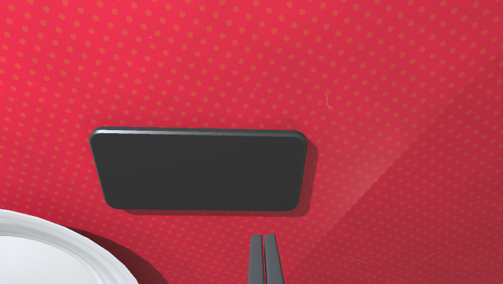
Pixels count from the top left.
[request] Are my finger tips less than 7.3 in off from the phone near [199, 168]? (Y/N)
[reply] Y
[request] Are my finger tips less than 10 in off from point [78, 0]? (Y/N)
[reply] Y
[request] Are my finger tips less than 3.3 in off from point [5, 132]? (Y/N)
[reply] N
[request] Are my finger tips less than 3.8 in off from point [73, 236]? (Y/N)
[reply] N
